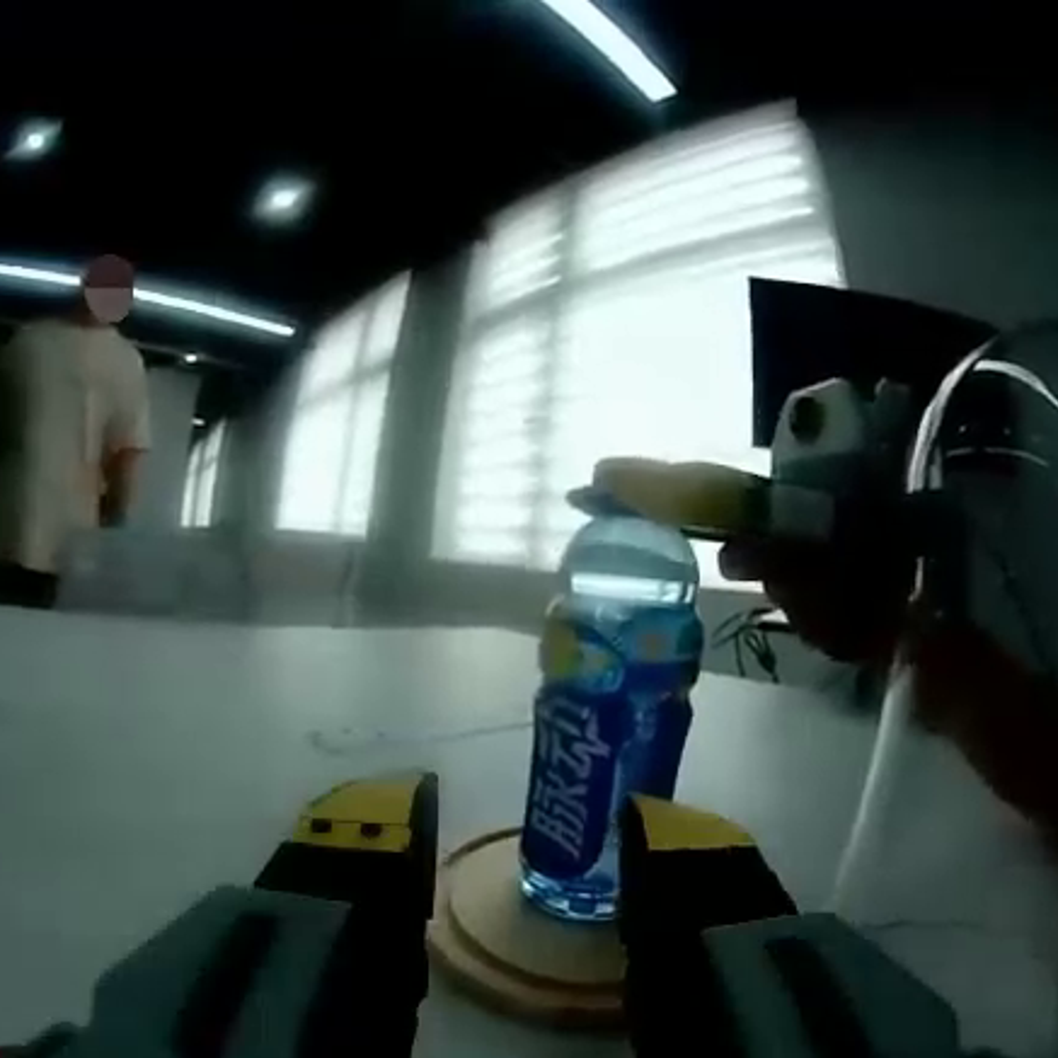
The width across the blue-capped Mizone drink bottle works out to 6.3 cm.
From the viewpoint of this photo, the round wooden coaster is 16.3 cm away.
